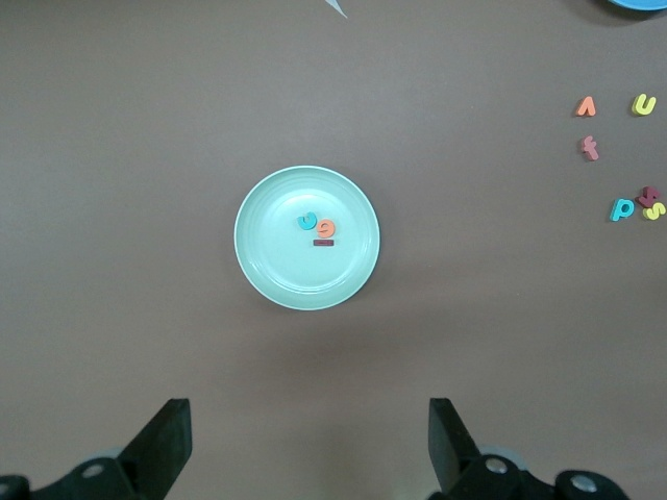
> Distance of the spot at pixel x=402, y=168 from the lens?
55.4 centimetres
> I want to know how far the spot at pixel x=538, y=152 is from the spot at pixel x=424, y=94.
17.5 centimetres
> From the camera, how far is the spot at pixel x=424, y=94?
53.8 centimetres
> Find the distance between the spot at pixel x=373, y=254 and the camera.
55.1 centimetres
